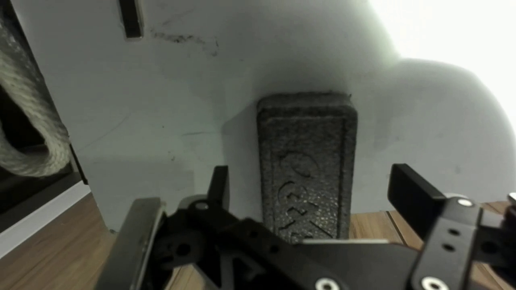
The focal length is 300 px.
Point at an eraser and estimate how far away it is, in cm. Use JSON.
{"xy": [306, 137], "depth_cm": 15.8}
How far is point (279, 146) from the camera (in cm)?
16.2
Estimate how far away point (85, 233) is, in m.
0.777
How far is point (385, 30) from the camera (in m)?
0.154
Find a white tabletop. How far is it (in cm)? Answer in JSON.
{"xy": [193, 92], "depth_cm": 18.1}
